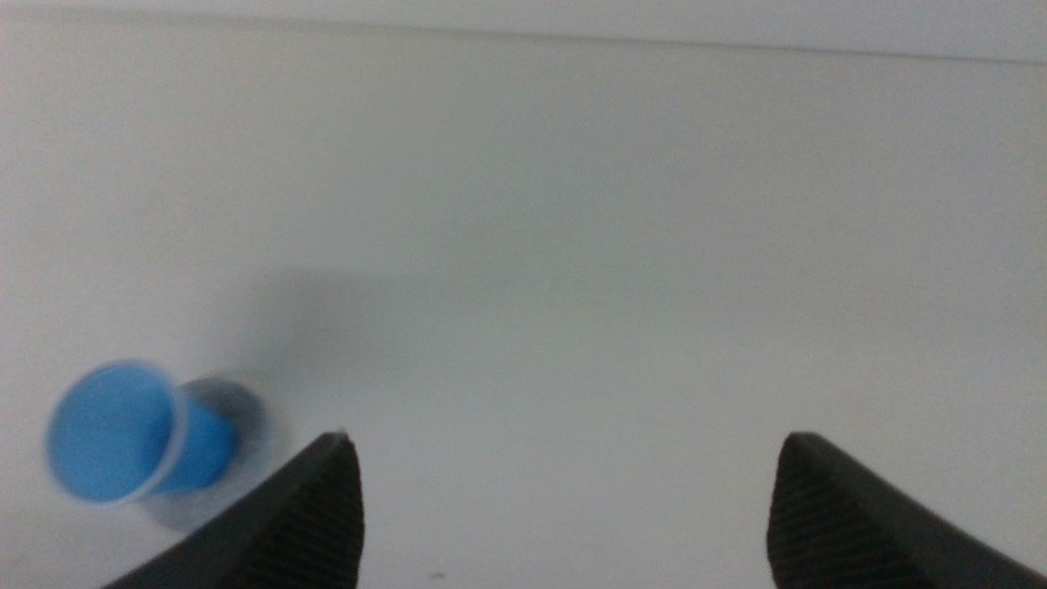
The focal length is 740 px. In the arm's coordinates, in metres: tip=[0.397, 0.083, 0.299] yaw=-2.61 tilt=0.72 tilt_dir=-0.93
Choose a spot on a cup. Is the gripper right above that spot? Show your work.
Cup: pixel (121, 434)
Where the gripper would land: (587, 558)
Offset right in the image ≈ -0.232 m
Offset up in the image ≈ 0.057 m
Image right, in the arm's axes = (cos(yaw), sin(yaw)) = (cos(-2.61), sin(-2.61)) = (-0.862, -0.507)
Image up, in the arm's axes = (-sin(yaw), cos(yaw)) = (0.507, -0.862)
Move = offset right × image right + offset up × image up = -0.232 × (-0.862, -0.507) + 0.057 × (0.507, -0.862) = (0.229, 0.068) m
Target = tip + move = (0.397, 0.083) + (0.229, 0.068) = (0.626, 0.151) m
Length of the move = √(0.229² + 0.068²) = 0.239 m
Lined up (within 0.02 m)? 0.239 ≥ 0.02, so no
